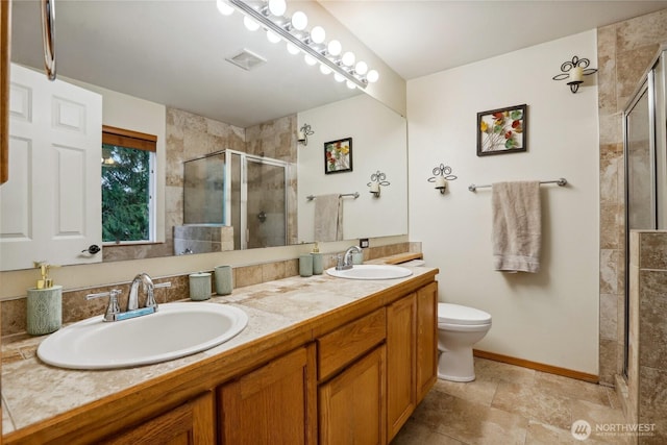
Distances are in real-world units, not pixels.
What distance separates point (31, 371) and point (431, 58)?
2753mm

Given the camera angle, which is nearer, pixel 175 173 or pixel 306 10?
pixel 175 173

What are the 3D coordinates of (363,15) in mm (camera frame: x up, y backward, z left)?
(1277, -1900, -183)

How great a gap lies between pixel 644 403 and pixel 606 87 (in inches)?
71.6

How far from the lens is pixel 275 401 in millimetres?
795

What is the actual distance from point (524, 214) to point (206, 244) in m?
2.07

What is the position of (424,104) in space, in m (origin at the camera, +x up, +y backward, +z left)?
(1.02, -2.67, -0.79)

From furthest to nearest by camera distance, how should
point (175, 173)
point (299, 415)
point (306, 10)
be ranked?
point (306, 10) → point (175, 173) → point (299, 415)

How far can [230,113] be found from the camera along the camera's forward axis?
1.34 metres

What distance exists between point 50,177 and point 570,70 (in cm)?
279

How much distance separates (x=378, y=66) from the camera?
241 centimetres

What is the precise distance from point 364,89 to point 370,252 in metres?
1.17

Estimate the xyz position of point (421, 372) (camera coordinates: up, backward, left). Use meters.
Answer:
(-0.77, -1.59, -0.45)

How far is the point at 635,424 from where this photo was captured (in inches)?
51.6

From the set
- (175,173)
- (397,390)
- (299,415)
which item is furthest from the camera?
(397,390)

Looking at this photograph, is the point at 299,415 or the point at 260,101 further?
the point at 260,101

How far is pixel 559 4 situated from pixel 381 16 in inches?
40.4

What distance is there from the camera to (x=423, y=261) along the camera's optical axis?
2.57 meters

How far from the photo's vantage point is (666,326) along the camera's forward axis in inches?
48.6

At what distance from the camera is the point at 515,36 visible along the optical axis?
2117mm

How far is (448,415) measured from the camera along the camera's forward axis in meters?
1.71

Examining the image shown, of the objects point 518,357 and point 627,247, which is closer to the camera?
point 627,247

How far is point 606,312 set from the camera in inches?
77.8
